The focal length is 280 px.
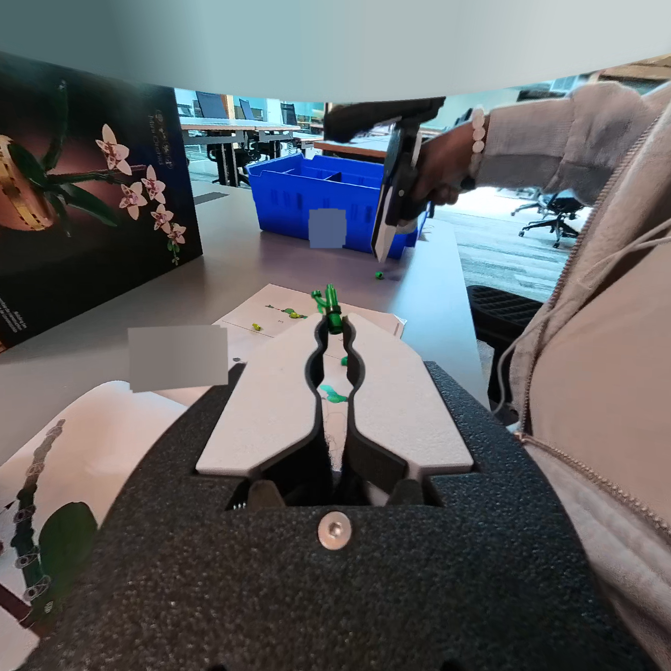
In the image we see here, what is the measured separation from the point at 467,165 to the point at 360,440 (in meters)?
0.337

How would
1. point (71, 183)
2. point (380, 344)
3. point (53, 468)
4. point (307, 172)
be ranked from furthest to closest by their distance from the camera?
point (307, 172), point (71, 183), point (53, 468), point (380, 344)

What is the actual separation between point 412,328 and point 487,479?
0.831 ft

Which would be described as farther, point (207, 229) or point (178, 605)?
point (207, 229)

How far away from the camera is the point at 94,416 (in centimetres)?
17.4

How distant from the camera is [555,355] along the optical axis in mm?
187

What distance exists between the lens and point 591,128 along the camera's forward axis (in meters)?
0.239

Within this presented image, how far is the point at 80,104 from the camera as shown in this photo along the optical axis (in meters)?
0.227

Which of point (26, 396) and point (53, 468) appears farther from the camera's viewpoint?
point (26, 396)

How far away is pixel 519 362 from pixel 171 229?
15.87 inches

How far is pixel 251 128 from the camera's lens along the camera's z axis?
2.665 m

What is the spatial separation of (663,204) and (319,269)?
0.327m

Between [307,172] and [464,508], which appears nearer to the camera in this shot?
[464,508]

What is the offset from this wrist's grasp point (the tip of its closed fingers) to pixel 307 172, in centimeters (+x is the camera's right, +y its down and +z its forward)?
(-6.1, -34.8, 47.1)

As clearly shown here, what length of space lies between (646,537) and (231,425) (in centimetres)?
17.8

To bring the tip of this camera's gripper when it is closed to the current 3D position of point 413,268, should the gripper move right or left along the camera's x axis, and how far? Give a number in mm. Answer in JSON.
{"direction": "right", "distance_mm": 123}

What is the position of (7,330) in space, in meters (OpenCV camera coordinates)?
(-0.259, -0.004, 0.222)

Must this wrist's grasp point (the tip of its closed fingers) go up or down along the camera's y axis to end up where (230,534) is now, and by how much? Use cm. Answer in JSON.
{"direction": "down", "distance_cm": 4.4}

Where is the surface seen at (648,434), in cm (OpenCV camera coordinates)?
(14.1, 4.5, 12.7)

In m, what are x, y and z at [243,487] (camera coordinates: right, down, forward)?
(-0.020, 0.033, 0.061)

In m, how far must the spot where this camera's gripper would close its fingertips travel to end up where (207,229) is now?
0.460

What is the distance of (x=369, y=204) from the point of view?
0.424 m

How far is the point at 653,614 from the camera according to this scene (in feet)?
0.377

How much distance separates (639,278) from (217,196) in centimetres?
77.5

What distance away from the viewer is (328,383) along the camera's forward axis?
227 millimetres

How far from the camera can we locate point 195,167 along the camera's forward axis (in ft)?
13.186

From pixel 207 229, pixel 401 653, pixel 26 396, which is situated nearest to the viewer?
pixel 401 653
